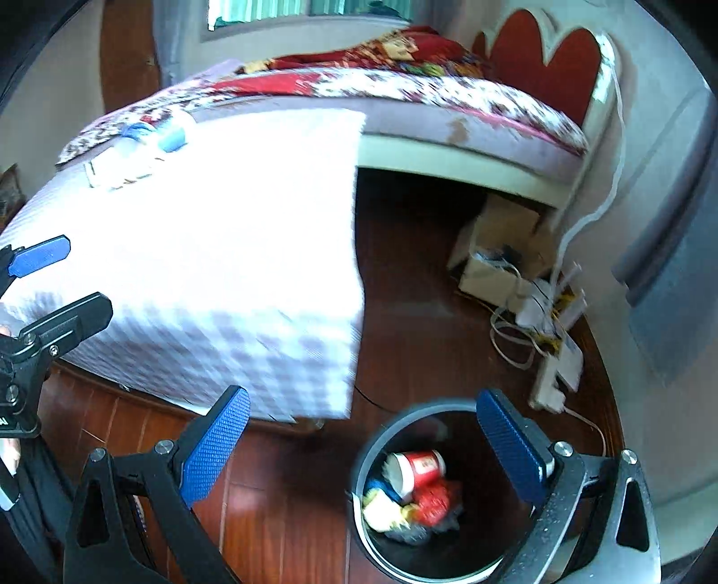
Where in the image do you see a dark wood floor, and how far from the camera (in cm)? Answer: 278,502, 40 centimetres
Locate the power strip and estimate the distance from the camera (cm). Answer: 553,362, 55 centimetres
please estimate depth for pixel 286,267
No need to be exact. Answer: 15 centimetres.
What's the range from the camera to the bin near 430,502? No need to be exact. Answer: 34 centimetres.
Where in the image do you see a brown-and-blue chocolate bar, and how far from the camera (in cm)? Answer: Not in the image.
